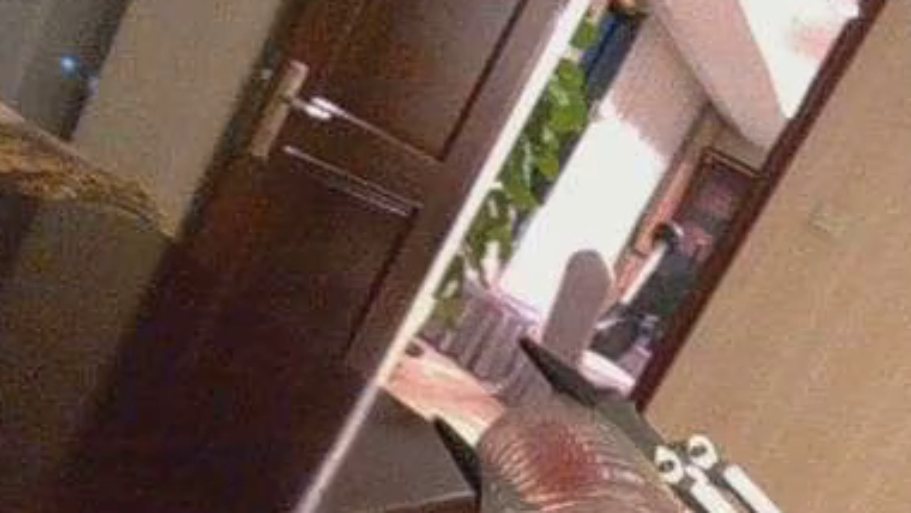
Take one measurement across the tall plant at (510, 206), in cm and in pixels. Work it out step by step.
Physical span ≈ 110.9 cm
Opposite edges: (446, 323), (583, 73)
Span in pixels = √((583 - 446)² + (323 - 73)²) = 285 px
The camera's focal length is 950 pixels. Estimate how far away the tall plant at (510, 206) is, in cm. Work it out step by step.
Distance from the camera = focal length × physical span / span in pixels = 950 × 110.9 / 285 = 369.7 cm
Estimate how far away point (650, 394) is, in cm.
267.1
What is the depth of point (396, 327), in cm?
300.8
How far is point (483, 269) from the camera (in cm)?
394.1
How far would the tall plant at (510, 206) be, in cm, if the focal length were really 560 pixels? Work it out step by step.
Distance from the camera = focal length × physical span / span in pixels = 560 × 110.9 / 285 = 217.9 cm
